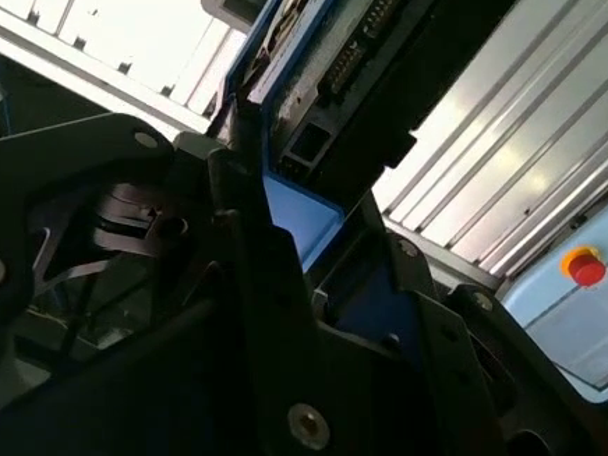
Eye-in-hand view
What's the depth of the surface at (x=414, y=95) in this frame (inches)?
4.8 in
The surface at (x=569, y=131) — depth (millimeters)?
512 mm
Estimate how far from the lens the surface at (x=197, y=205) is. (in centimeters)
11.4 cm
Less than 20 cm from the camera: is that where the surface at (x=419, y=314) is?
yep
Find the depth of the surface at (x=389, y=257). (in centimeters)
12.6 cm
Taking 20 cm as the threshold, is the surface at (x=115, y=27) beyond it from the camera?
yep
